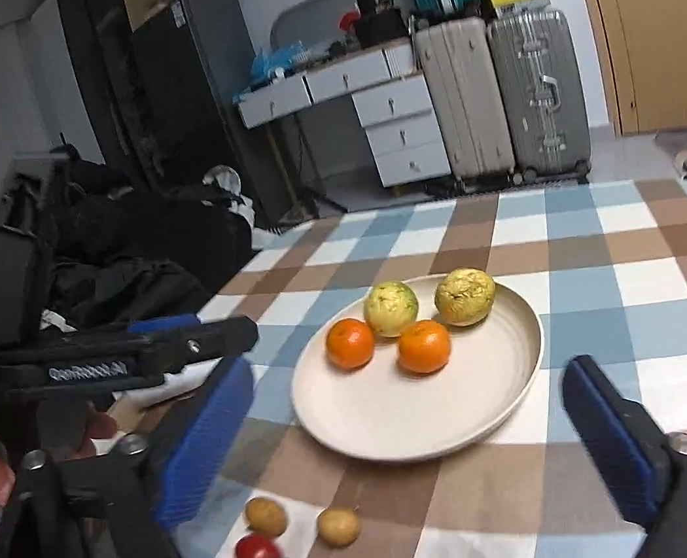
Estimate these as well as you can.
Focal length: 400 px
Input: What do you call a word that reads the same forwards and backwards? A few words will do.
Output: It's a palindrome
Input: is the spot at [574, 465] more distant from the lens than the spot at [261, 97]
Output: no
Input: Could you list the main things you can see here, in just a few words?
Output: Plate, round fruits, checked tablecloth, suitcases, drawers, gripper
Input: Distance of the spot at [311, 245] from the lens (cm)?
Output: 62.6
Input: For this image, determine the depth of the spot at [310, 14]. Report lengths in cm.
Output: 195.5
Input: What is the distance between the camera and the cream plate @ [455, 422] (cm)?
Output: 26.0
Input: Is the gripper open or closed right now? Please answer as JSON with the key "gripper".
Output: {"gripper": "open"}
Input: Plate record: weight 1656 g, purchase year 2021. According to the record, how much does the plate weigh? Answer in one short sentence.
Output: The plate weighs 1656 g.
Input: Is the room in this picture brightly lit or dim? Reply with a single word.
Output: Bright
